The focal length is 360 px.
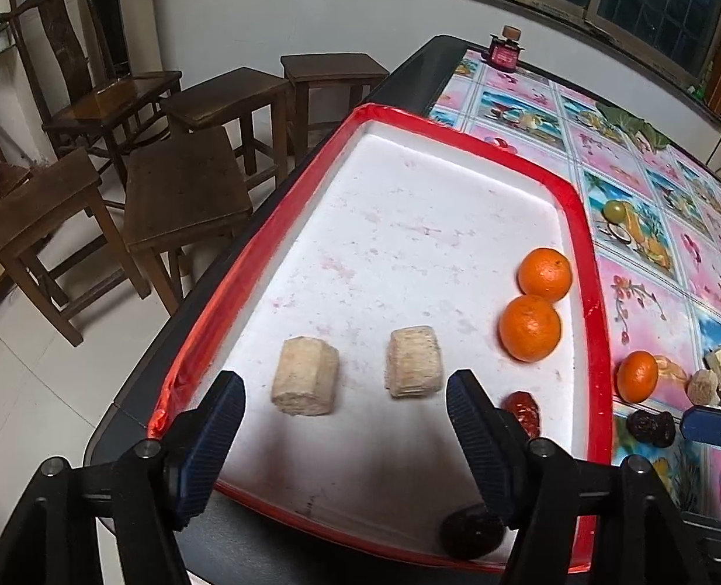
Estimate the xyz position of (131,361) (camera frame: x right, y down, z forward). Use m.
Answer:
(-0.689, 0.215, 0.914)

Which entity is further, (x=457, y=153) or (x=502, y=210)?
(x=457, y=153)

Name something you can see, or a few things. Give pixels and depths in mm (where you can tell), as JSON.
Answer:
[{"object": "small jar", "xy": [505, 51], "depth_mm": 513}, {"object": "red date", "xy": [525, 411], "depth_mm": 155}, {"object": "red-rimmed white tray", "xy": [588, 250], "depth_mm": 231}, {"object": "dark fruit", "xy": [471, 530], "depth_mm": 119}, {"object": "dark date", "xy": [651, 428]}]

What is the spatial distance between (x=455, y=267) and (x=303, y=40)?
5.053 feet

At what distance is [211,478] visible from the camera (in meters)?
0.08

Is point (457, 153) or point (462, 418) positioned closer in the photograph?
point (462, 418)

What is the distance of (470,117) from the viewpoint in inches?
15.26

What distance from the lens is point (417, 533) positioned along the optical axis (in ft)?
0.44

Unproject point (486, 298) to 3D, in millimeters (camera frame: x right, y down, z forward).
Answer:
(78, 4, 214)

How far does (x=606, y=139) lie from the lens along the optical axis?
17.50 inches

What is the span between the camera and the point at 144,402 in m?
0.15

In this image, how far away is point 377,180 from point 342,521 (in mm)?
229

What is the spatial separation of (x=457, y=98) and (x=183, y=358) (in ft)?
1.48

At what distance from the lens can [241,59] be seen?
55.32 inches

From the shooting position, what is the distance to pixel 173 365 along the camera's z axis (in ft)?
0.44

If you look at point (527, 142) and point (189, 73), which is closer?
point (527, 142)

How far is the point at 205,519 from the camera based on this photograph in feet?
0.42

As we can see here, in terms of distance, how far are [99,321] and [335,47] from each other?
1414 mm
